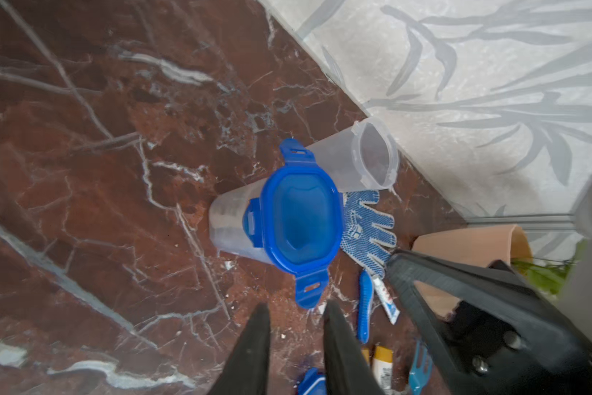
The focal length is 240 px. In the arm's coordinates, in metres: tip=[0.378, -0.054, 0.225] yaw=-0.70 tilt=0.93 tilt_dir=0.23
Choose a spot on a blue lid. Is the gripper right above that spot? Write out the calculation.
Blue lid: at (298, 206)
Going straight down, the gripper lands at: (168, 266)
Offset right in the picture: about 0.061 m
Offset up in the picture: about 0.050 m
Picture right, in the arm's axes = (cos(yaw), sin(yaw)) = (cos(-0.70), sin(-0.70)) = (0.765, -0.644)
Picture up, in the arm's axes = (-sin(yaw), cos(yaw)) = (0.644, 0.765)
Move = offset right * picture right + offset up * picture up = 0.061 * (0.765, -0.644) + 0.050 * (0.644, 0.765) = (0.079, -0.001) m
New position = tip + move = (0.378, -0.054) + (0.079, -0.001) = (0.457, -0.055) m
Length of the move = sqrt(0.079^2 + (-0.001)^2) = 0.079 m
Lined up (within 0.02 m)? 0.079 >= 0.02, so no
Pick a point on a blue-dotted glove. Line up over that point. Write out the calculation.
Blue-dotted glove: at (366, 235)
Going straight down, the gripper lands at: (168, 266)
Offset right in the picture: about 0.335 m
Offset up in the picture: about 0.030 m
Picture right, in the arm's axes = (cos(yaw), sin(yaw)) = (cos(-0.70), sin(-0.70)) = (0.765, -0.644)
Picture up, in the arm's axes = (-sin(yaw), cos(yaw)) = (0.644, 0.765)
Move = offset right * picture right + offset up * picture up = 0.335 * (0.765, -0.644) + 0.030 * (0.644, 0.765) = (0.276, -0.193) m
New position = tip + move = (0.378, -0.054) + (0.276, -0.193) = (0.654, -0.247) m
Length of the move = sqrt(0.276^2 + (-0.193)^2) = 0.337 m
Lined up to begin with (within 0.02 m)? 0.337 >= 0.02, so no
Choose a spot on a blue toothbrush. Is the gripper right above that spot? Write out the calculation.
Blue toothbrush: at (366, 283)
Going straight down, the gripper lands at: (168, 266)
Offset right in the picture: about 0.319 m
Offset up in the picture: about -0.049 m
Picture right, in the arm's axes = (cos(yaw), sin(yaw)) = (cos(-0.70), sin(-0.70)) = (0.765, -0.644)
Picture up, in the arm's axes = (-sin(yaw), cos(yaw)) = (0.644, 0.765)
Move = offset right * picture right + offset up * picture up = 0.319 * (0.765, -0.644) + (-0.049) * (0.644, 0.765) = (0.212, -0.243) m
New position = tip + move = (0.378, -0.054) + (0.212, -0.243) = (0.590, -0.297) m
Length of the move = sqrt(0.212^2 + (-0.243)^2) = 0.322 m
Lined up (within 0.02 m)? 0.322 >= 0.02, so no
